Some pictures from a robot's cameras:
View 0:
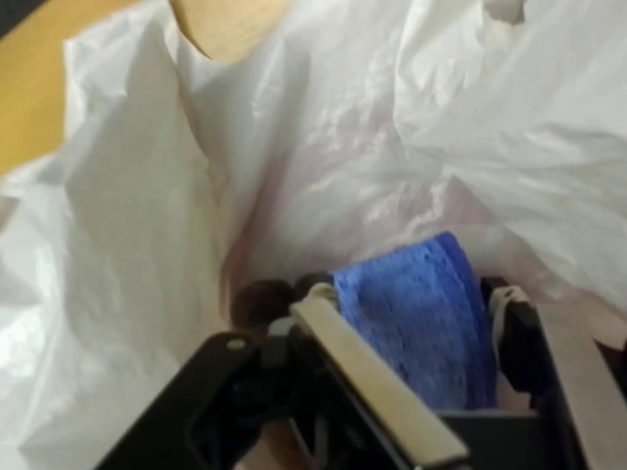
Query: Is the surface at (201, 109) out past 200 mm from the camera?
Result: Yep.
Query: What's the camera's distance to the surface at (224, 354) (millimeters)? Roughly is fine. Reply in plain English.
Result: 109 mm from the camera.
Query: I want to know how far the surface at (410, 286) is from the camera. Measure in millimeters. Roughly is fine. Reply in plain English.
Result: The depth is 163 mm.
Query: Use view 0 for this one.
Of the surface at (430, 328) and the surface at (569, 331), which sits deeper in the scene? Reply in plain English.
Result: The surface at (430, 328), it's more distant.
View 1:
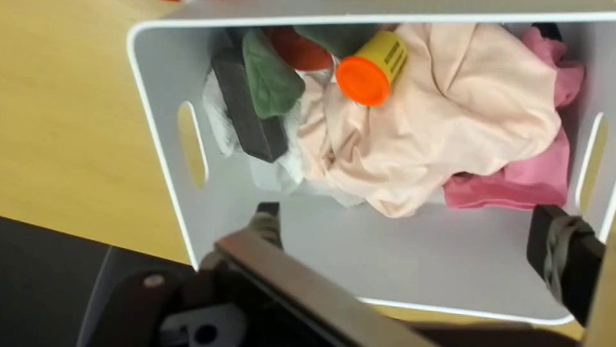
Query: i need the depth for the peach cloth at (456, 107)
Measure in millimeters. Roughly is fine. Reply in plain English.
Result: 397 mm from the camera.
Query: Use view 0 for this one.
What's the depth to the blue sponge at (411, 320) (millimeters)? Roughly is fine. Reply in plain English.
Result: Roughly 161 mm from the viewpoint.
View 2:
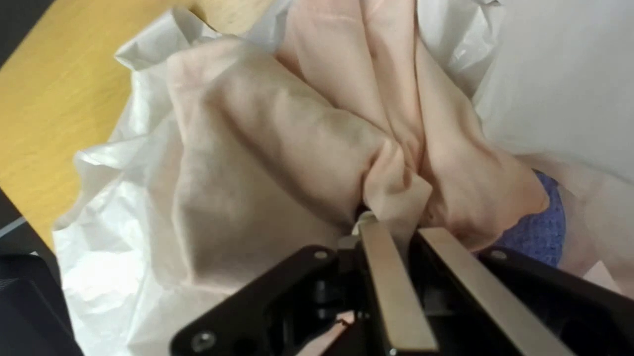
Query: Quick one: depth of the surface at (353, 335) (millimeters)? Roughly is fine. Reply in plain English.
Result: Maybe 87 mm.
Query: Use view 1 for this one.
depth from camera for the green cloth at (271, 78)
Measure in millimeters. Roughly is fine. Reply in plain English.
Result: Its depth is about 398 mm.
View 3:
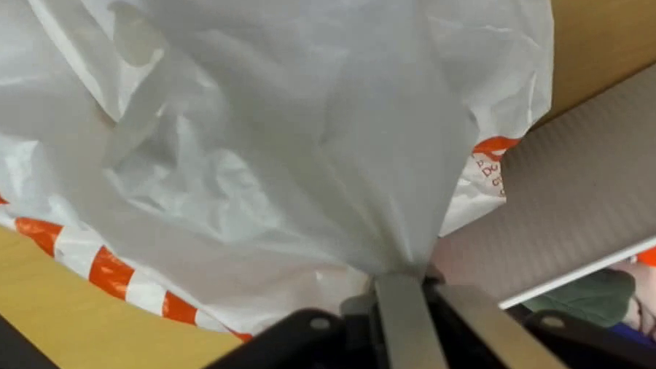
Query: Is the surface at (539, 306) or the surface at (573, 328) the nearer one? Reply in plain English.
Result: The surface at (573, 328) is closer.
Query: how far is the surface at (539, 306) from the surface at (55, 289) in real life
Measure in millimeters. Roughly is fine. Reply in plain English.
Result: Straight line: 442 mm.
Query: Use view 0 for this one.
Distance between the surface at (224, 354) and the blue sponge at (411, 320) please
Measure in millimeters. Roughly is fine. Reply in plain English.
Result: They're about 74 mm apart.
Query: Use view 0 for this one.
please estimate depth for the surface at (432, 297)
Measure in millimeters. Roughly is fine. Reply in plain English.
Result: The depth is 160 mm.
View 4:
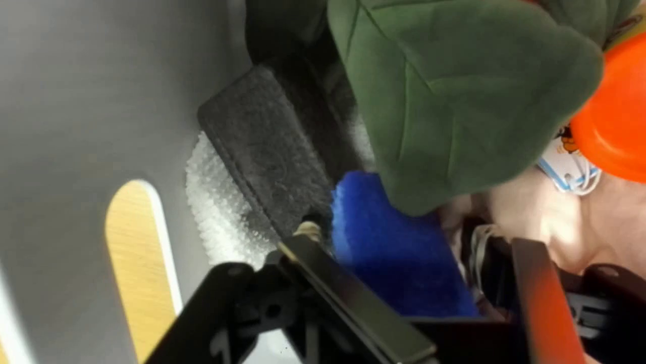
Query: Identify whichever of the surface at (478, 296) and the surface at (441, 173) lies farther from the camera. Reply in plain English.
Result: It's the surface at (478, 296).
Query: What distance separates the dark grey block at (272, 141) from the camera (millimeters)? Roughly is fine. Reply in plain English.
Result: Depth: 142 mm.
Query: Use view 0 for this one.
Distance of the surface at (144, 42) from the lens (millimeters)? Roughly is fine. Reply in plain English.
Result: It's about 234 mm away.
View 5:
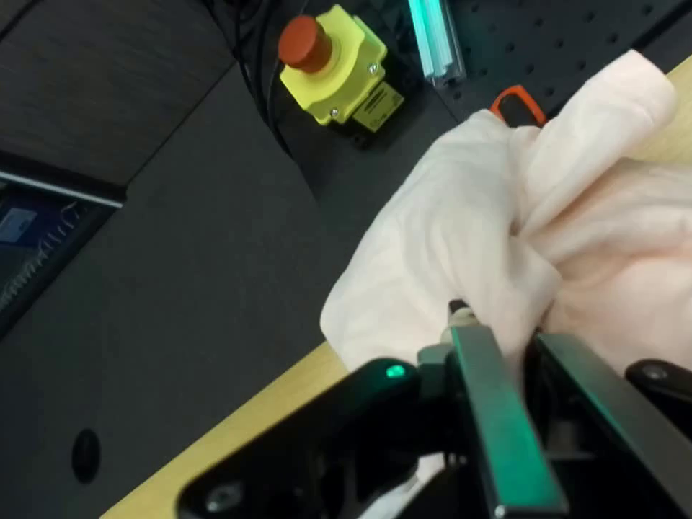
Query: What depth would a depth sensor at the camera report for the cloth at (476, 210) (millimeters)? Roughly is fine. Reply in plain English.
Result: Close to 161 mm.
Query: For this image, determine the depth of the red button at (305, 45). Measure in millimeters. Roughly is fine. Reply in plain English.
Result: Its depth is about 384 mm.
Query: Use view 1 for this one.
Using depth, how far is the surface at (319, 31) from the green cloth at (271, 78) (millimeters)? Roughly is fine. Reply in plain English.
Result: approx 57 mm
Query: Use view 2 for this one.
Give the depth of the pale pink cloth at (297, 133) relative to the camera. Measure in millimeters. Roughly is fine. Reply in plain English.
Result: Looks like 158 mm.
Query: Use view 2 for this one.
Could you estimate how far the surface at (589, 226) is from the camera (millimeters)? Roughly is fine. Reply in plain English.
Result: I'd estimate 164 mm.
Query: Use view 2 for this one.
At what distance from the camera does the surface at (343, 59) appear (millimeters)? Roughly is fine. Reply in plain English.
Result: The depth is 167 mm.
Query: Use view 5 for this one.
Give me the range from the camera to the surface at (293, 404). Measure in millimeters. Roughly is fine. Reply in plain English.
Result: Its depth is about 363 mm.
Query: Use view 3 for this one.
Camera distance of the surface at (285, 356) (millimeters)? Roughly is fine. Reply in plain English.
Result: Looks like 103 mm.
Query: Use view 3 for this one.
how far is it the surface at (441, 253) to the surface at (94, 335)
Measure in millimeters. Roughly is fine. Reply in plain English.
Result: Straight line: 392 mm.
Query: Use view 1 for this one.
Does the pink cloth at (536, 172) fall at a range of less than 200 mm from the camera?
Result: Nope.
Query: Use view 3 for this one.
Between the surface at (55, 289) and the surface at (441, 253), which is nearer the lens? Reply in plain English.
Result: I'd say the surface at (441, 253).
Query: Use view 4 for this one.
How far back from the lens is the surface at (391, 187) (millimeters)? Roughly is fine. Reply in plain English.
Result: Somewhere near 104 mm.
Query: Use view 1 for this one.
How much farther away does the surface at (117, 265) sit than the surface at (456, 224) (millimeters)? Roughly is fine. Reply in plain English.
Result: 298 mm behind.
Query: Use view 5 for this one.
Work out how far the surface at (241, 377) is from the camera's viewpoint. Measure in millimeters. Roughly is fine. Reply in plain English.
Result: 1864 mm from the camera.
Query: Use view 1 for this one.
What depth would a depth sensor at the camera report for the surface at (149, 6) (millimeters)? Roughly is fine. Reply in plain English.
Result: It's 518 mm away.
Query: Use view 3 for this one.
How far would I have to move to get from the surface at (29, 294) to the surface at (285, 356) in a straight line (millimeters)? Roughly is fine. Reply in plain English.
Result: Around 519 mm.
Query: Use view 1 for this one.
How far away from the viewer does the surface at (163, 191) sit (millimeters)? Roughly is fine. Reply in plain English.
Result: Approximately 678 mm.
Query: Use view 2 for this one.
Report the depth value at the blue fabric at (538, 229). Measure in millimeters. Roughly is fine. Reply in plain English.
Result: The depth is 156 mm.
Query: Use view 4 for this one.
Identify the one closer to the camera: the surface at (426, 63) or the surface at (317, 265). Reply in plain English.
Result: That would be the surface at (426, 63).
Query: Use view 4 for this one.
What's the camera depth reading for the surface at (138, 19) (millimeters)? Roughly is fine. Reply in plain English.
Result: Approximately 134 mm.
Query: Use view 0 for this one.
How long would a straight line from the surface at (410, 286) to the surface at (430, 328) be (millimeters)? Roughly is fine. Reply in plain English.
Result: About 15 mm, straight-line.
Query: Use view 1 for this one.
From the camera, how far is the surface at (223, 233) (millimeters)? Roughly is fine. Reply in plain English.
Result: About 553 mm from the camera.
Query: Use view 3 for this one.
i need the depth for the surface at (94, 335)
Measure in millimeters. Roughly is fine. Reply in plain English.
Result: It's roughly 547 mm from the lens.
